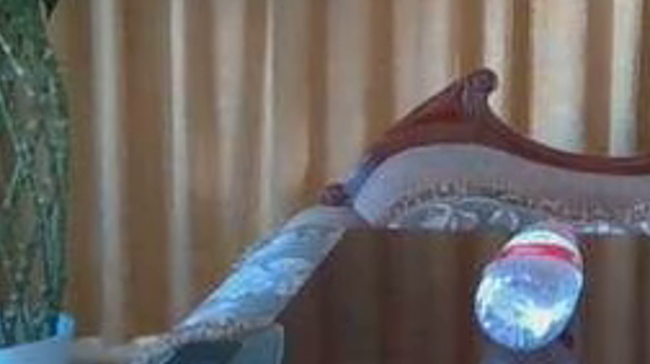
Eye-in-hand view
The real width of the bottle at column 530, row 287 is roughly 2.9 inches.
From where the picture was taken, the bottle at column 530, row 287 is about 27.5 inches away.
